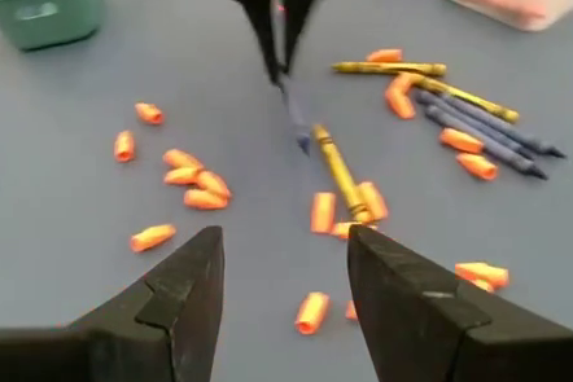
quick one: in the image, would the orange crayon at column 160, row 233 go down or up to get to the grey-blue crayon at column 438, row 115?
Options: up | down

up

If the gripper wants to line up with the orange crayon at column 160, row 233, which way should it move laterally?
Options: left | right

left

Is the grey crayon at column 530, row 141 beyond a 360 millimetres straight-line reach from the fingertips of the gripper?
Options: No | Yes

No

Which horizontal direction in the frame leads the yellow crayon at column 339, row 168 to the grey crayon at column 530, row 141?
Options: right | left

right

